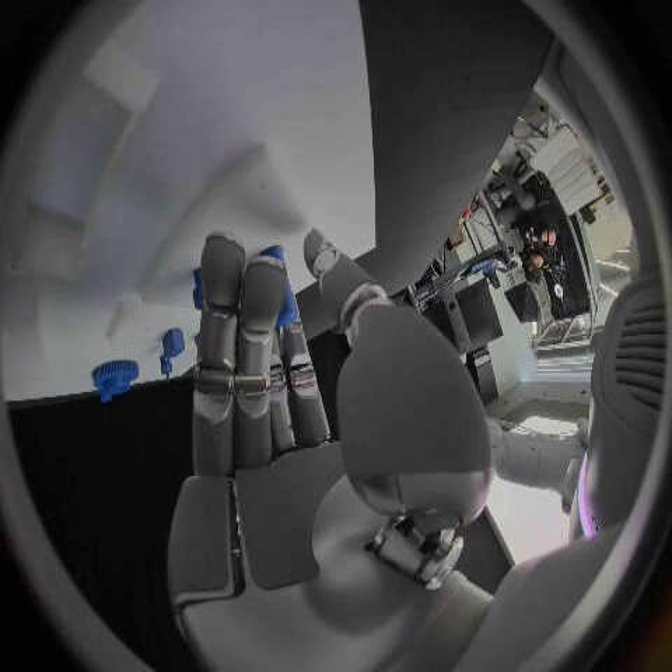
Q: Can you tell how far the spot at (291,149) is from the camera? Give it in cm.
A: Its depth is about 6.9 centimetres.
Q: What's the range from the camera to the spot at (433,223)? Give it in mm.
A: Somewhere near 208 millimetres.
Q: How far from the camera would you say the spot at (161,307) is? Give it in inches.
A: Roughly 4.3 inches.
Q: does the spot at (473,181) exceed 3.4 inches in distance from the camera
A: Yes.
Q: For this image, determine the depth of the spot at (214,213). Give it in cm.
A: Close to 7.6 centimetres.
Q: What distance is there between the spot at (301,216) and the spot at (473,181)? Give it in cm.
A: ~18.8 centimetres
